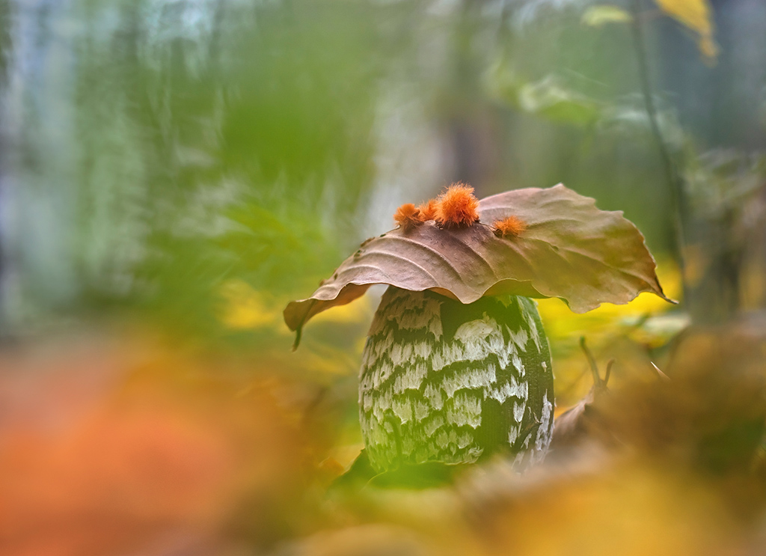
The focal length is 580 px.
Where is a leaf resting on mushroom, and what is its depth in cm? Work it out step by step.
Location: (502, 263)
Endpoints: (287, 306), (642, 242)
Size in the image = √((642 - 287)² + (306 - 242)²) = 361 px
True size ≈ 8.0 cm
Depth = focal length · true size / size in the image = 580 · 8.0 / 361 = 12.9 cm
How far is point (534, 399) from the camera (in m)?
0.14
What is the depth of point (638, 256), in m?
0.13
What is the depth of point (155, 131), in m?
0.09
